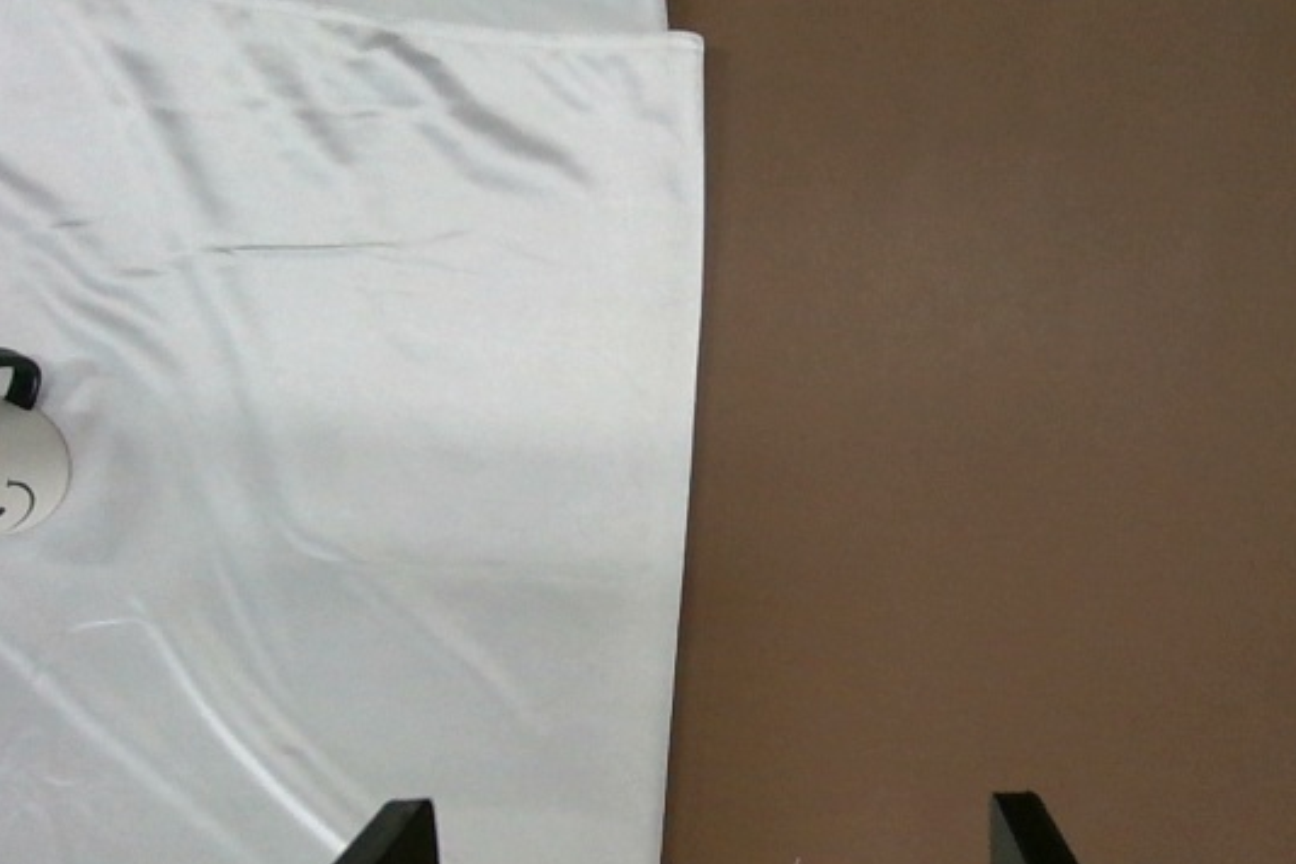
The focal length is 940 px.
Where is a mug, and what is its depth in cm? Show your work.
Pixel: (23, 476)
Opposite edges: (35, 365), (35, 523)
Span in the image = 523 - 365 = 158 px
Physical span: about 9.8 cm
Depth = focal length * physical span / span in the image = 940 * 9.8 / 158 = 58.3 cm
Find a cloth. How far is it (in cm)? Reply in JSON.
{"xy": [362, 367], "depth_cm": 58.7}
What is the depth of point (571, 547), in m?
0.60
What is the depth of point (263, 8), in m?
0.56
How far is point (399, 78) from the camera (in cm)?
56.4
